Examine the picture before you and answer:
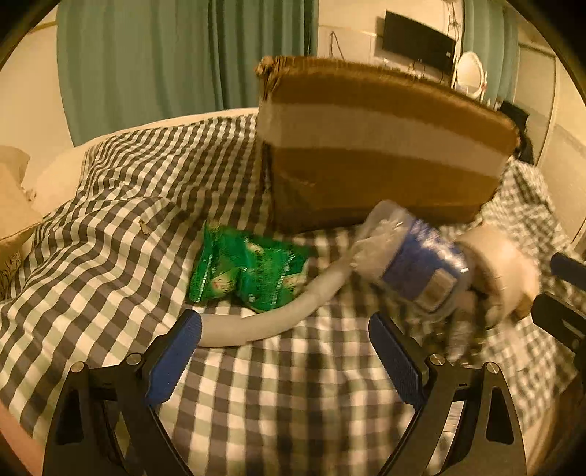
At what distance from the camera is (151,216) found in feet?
0.562

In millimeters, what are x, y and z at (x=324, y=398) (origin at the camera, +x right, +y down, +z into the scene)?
(25, 91, 115)

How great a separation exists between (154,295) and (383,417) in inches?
6.90

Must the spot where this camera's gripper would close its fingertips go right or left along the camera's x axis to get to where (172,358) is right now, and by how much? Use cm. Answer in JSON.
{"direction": "left", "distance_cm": 4.4}

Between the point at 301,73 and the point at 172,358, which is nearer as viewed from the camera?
the point at 172,358

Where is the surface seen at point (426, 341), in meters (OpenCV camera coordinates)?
(0.109, 0.069, 0.137)

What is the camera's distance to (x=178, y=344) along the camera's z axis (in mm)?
81

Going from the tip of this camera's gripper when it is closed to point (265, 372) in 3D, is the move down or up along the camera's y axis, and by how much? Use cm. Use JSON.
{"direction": "down", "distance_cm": 4.2}

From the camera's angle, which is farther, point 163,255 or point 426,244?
point 163,255

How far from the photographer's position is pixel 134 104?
746mm

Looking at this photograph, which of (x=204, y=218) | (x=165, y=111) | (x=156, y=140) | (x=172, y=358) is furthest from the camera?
(x=165, y=111)

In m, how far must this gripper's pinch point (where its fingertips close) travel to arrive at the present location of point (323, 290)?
0.037

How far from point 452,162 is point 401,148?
6.1 cm

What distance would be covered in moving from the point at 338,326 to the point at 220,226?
117 mm

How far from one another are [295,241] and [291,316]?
0.234 feet

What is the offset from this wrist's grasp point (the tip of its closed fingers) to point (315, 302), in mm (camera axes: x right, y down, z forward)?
(22, 1, 20)

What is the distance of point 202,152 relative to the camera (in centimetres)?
30.8

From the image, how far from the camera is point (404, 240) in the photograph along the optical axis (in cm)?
13.2

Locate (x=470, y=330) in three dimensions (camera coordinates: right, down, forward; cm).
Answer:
(14.6, 6.2, 12.3)

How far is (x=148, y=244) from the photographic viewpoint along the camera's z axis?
14.8 centimetres

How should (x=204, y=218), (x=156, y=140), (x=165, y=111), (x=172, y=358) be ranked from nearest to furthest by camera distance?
1. (x=172, y=358)
2. (x=204, y=218)
3. (x=156, y=140)
4. (x=165, y=111)

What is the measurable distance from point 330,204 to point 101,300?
0.175 m

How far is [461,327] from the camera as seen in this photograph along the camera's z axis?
0.423 ft

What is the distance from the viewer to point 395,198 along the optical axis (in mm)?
171

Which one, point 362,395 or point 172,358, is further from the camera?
point 362,395

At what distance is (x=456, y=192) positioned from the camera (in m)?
0.169

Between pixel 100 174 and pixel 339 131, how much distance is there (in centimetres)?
28.5
